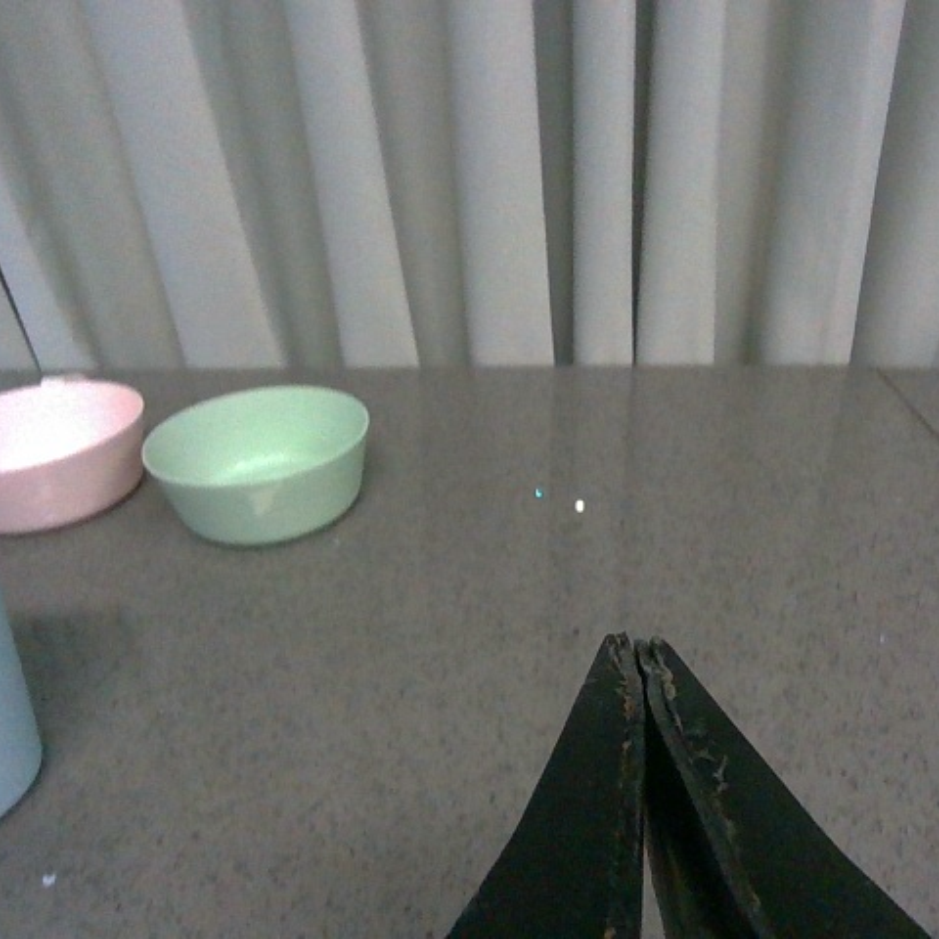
(1) Which side of centre would the pink bowl near <69, 435> appear on in a copy of this photo wrongly mirrored left-to-right twice, right or left?
Solution: Left.
(2) Moving sideways at a steady speed, the green bowl near <218, 464> would exit the picture quickest by heading which way, left or right?
Solution: Left.
